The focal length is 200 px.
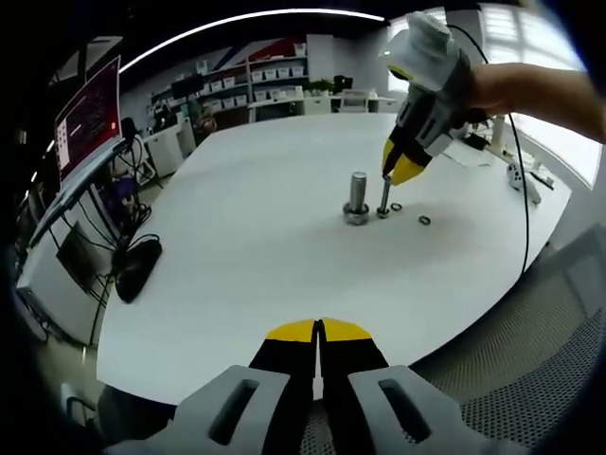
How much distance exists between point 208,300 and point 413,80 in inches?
12.08

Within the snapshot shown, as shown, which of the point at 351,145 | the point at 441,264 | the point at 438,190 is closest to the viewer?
the point at 441,264

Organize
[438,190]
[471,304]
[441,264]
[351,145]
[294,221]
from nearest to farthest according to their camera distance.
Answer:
[471,304] < [441,264] < [294,221] < [438,190] < [351,145]

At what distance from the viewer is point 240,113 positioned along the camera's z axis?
13.543ft

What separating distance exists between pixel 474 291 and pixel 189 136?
4.215 m

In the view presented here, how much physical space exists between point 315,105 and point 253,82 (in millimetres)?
2596

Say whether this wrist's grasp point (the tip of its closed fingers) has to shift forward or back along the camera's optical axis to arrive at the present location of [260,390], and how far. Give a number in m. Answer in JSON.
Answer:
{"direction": "back", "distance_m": 0.075}

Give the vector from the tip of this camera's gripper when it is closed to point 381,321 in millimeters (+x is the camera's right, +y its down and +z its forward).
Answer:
(67, 34, 43)

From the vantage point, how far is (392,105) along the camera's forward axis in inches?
109.51

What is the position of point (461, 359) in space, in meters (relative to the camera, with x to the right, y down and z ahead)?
(0.144, 0.124, 0.123)

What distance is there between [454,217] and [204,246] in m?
0.391

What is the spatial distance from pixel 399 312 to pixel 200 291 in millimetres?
218

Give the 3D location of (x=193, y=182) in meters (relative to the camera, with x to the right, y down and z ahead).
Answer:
(-0.304, -0.125, 0.437)

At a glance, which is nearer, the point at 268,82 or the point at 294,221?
the point at 294,221

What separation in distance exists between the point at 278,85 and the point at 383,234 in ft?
17.259

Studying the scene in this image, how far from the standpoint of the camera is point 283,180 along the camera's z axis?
0.386 m

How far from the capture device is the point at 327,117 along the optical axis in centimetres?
93.4

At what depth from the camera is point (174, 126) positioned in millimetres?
2554

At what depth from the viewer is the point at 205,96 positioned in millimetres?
3653

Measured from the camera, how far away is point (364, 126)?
0.736 meters

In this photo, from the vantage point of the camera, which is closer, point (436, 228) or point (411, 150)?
point (411, 150)

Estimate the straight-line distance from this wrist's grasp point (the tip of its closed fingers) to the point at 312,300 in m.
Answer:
0.069

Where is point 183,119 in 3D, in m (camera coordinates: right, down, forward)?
(-2.461, -2.116, 2.789)

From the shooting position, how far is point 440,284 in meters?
0.186

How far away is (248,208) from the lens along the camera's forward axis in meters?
0.321

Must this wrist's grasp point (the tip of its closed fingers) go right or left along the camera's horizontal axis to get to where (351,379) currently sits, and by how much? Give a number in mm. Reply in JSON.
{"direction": "right", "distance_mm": 16}

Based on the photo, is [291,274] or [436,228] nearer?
[291,274]
